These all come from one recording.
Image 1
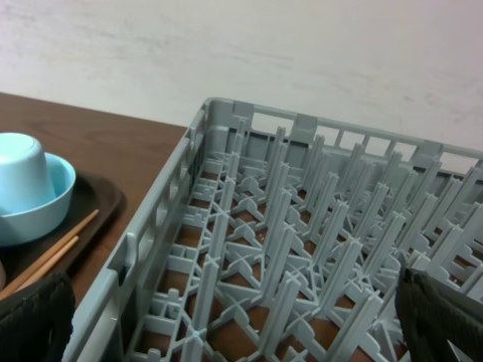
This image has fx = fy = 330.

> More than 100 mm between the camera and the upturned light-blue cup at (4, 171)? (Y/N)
Y
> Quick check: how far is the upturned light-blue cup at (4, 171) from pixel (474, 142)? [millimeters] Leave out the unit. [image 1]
711
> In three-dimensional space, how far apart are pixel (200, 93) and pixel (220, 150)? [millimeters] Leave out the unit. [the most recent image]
162
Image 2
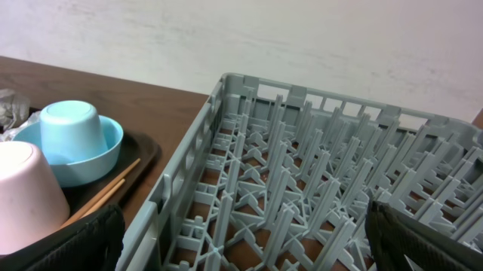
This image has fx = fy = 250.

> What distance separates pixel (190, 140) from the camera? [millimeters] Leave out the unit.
252
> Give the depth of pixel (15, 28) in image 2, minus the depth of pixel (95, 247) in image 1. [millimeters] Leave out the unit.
253
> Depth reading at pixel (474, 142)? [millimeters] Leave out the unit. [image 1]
606
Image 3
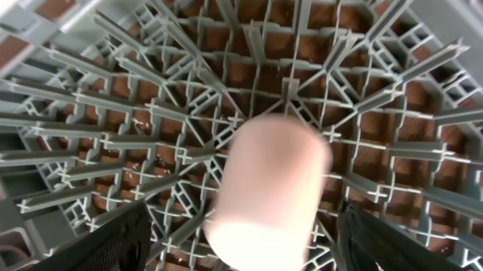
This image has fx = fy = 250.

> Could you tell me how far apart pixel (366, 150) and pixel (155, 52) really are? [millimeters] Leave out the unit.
273
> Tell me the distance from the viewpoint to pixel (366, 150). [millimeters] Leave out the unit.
260
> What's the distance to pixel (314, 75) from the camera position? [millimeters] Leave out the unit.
271
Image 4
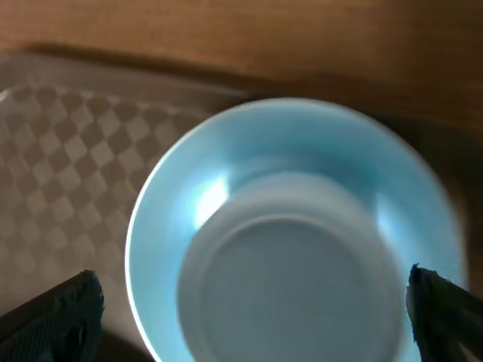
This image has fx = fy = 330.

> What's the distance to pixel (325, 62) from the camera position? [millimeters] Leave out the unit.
165
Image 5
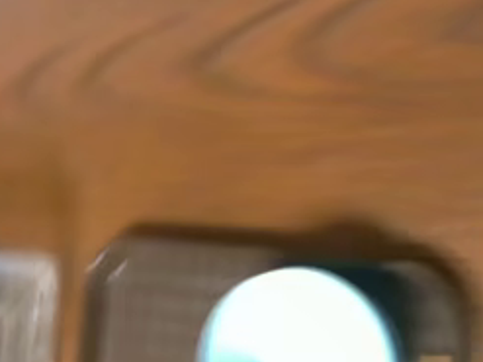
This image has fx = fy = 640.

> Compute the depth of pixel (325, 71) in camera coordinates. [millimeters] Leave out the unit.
426
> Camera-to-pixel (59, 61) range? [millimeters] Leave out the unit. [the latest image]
581
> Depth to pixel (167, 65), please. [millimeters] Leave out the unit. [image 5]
509
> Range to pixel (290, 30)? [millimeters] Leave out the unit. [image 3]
272
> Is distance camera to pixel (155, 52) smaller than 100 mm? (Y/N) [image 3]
N
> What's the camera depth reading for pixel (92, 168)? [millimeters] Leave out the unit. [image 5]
544
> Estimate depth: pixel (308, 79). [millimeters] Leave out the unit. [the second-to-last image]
166
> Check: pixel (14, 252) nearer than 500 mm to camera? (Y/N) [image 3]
Y
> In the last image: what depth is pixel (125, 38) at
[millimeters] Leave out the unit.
537
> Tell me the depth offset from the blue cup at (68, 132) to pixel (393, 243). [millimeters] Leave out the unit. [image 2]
-196
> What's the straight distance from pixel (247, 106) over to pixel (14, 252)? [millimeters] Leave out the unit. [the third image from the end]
377
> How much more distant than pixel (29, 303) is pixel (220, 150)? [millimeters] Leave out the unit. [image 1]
391
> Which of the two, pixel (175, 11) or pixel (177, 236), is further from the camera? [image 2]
pixel (175, 11)
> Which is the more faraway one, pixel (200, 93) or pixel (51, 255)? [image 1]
pixel (200, 93)
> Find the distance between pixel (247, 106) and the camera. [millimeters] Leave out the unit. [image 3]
284
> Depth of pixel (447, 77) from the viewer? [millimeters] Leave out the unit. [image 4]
153
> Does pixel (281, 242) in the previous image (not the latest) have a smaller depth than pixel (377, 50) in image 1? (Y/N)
Y
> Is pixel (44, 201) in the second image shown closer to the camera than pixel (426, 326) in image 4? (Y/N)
N
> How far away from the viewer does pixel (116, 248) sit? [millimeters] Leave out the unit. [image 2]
91
